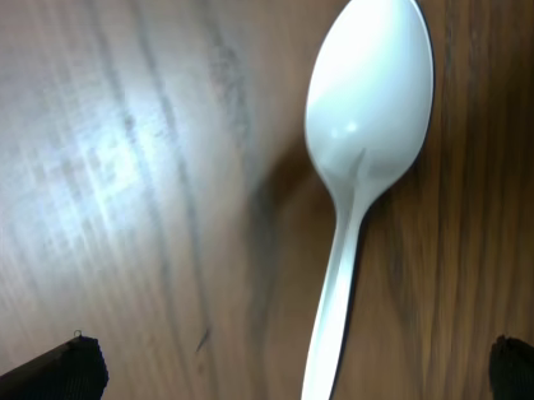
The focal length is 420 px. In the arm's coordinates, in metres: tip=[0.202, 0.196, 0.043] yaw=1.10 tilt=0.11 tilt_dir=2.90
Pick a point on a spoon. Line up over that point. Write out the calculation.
Spoon: pixel (371, 79)
Where the gripper would land: (293, 255)
Offset right in the picture ≈ 0.022 m
Offset up in the picture ≈ 0.061 m
Picture right, in the arm's axes = (cos(yaw), sin(yaw)) = (cos(1.10), sin(1.10)) = (0.454, 0.891)
Picture up, in the arm's axes = (-sin(yaw), cos(yaw)) = (-0.891, 0.454)
Move = offset right × picture right + offset up × picture up = 0.022 × (0.454, 0.891) + 0.061 × (-0.891, 0.454) = (-0.044, 0.047) m
Goal = tip + move = (0.202, 0.196) + (-0.044, 0.047) = (0.158, 0.243) m
Length of the move = √((-0.044)² + 0.047²) = 0.064 m
Already lined up (within 0.02 m)? 0.064 ≥ 0.02, so no
